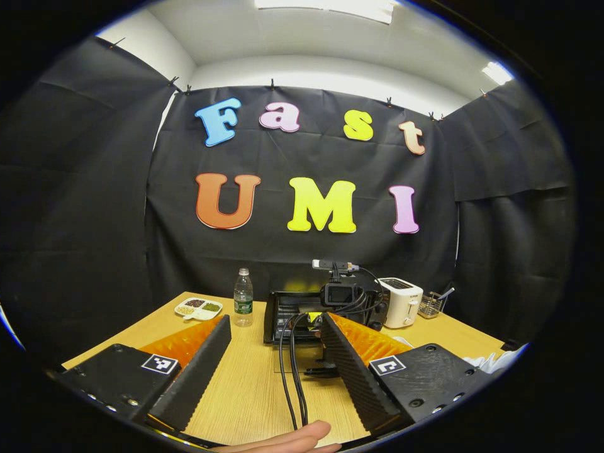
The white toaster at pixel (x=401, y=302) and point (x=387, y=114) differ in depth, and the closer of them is the white toaster at pixel (x=401, y=302).
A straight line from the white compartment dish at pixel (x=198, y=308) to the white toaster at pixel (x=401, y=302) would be 66 cm long.
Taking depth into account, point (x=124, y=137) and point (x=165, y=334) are 92 cm apart.
